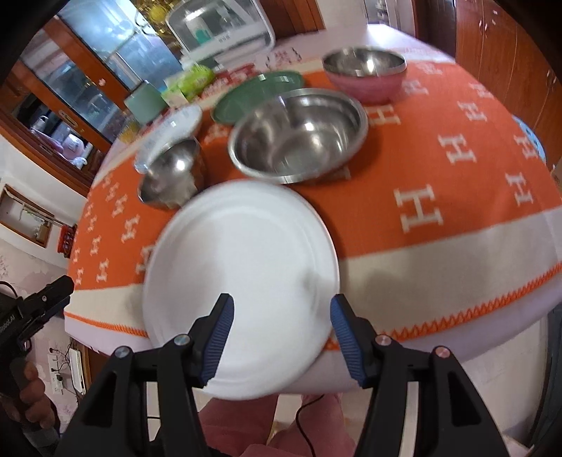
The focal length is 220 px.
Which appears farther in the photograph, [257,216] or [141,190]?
[141,190]

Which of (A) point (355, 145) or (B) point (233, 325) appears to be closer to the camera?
(A) point (355, 145)

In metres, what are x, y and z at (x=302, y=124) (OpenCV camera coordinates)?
(0.027, -0.152, 0.246)

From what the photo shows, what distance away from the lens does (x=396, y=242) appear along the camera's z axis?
17.4 centimetres

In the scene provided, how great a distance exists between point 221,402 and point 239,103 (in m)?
0.576

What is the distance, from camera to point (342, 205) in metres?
0.204

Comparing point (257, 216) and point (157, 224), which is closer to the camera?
point (257, 216)

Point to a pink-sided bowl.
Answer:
[366, 72]

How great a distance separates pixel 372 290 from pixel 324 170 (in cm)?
10.9

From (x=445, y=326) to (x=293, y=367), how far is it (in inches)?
5.33

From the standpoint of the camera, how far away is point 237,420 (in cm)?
28.7

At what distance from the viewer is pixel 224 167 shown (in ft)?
0.925

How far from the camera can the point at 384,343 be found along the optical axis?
0.071m

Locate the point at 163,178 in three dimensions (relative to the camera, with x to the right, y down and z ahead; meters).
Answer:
(-0.171, -0.092, 0.267)

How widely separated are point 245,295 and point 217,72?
0.661 m

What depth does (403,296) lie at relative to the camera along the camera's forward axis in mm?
157

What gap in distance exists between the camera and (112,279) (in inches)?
11.58

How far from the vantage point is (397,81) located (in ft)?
0.604
